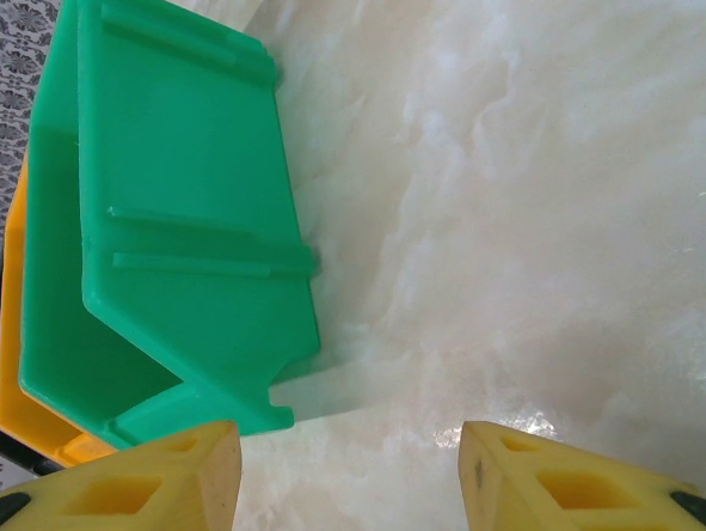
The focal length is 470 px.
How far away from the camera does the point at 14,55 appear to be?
444mm

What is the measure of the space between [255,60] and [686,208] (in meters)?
0.166

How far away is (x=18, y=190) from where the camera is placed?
11.24 inches

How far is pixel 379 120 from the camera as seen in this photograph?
157mm

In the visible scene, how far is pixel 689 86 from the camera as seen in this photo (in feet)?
0.297

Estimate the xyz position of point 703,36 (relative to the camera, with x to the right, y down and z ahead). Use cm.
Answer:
(6.7, -4.4, 9.0)

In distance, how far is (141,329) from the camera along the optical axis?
0.123 metres

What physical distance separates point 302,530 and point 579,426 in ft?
0.390

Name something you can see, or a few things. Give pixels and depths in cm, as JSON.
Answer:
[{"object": "green container", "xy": [169, 214], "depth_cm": 13.8}]

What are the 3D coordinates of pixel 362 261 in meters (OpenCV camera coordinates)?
(0.003, -0.001, 0.159)

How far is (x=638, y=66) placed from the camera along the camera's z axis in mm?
97

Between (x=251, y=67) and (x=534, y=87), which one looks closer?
(x=534, y=87)

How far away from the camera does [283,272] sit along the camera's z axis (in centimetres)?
16.2

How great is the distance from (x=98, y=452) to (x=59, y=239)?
0.403 ft

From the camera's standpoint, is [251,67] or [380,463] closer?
[380,463]

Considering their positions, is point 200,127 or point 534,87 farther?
point 200,127

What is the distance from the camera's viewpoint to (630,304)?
3.78 inches

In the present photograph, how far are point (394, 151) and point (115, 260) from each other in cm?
8.8
